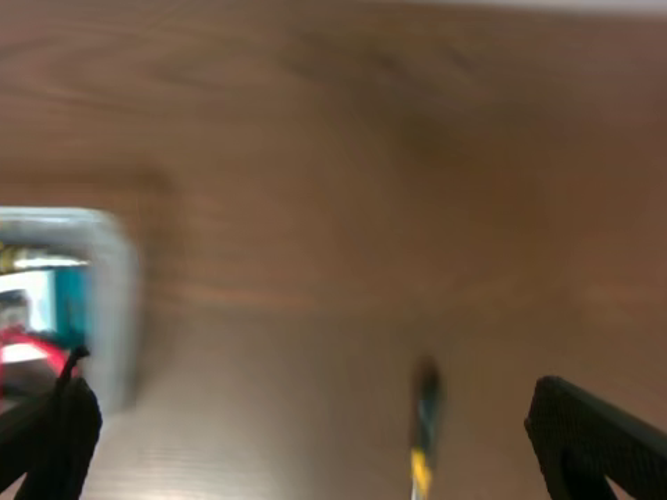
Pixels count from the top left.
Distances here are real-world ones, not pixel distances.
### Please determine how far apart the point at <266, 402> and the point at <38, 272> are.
approx. 23.4 centimetres

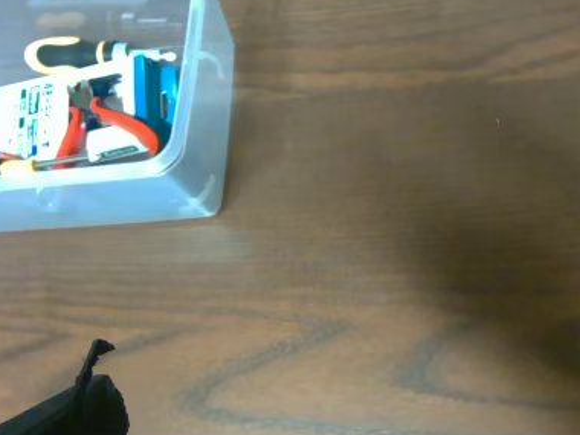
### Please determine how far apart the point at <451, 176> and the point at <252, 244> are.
approx. 14.9 centimetres

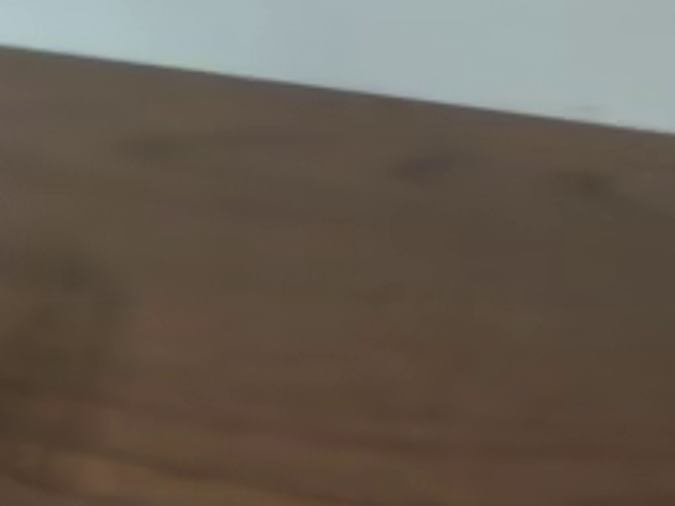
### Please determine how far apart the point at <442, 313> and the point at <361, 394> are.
approx. 6.7 centimetres

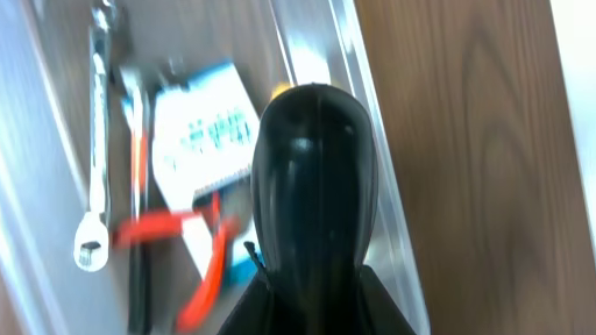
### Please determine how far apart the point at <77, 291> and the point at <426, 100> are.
approx. 30.9 centimetres

